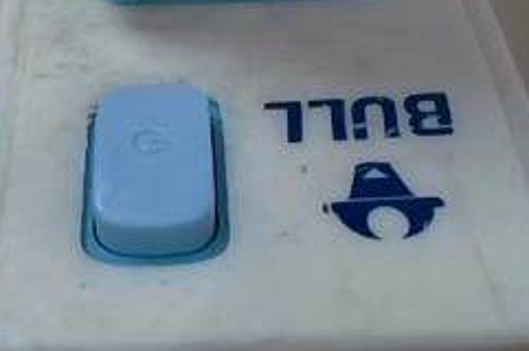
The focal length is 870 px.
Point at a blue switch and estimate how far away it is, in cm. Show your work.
Location: (150, 145)
Opposite edges: (91, 171), (216, 171)
Size in pixels = 216 − 91 = 125 px
Physical size ≈ 1.1 cm
Depth = focal length × physical size / size in pixels = 870 × 1.1 / 125 = 7.7 cm
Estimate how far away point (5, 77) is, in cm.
8.5
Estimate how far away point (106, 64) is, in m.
0.087
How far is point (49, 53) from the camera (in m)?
0.087
